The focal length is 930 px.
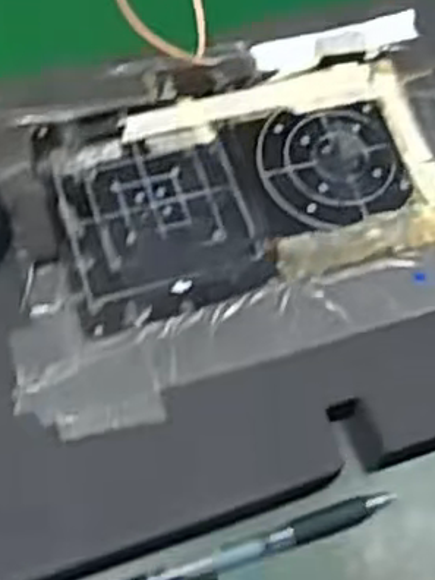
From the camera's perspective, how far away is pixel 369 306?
472 mm

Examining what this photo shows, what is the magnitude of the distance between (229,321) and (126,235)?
71 mm

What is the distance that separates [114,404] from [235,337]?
66 mm

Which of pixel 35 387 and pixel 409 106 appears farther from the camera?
pixel 409 106

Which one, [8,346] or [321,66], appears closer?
[8,346]

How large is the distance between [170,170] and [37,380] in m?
0.132

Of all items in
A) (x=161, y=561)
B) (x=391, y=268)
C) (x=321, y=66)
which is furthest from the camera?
(x=321, y=66)

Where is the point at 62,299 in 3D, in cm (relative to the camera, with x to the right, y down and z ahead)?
(-7.7, 0.4, 46.8)

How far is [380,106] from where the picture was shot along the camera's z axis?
1.718 ft

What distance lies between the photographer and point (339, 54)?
1.729ft

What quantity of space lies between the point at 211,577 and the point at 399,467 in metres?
0.103

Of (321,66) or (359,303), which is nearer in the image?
(359,303)

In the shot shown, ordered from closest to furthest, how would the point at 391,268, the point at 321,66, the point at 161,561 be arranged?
the point at 161,561
the point at 391,268
the point at 321,66

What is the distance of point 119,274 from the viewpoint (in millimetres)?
476

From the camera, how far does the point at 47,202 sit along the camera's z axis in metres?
0.487

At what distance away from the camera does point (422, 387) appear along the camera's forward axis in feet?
1.529

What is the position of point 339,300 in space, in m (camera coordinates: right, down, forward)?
(0.061, 0.005, 0.472)

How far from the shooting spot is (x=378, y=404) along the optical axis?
0.462 m

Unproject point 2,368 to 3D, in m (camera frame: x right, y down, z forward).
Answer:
(-0.101, 0.036, 0.449)

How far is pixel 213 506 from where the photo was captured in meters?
0.441

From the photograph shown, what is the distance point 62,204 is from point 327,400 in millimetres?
168

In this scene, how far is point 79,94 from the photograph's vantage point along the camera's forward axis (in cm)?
52.4

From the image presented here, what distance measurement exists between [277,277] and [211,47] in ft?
0.503
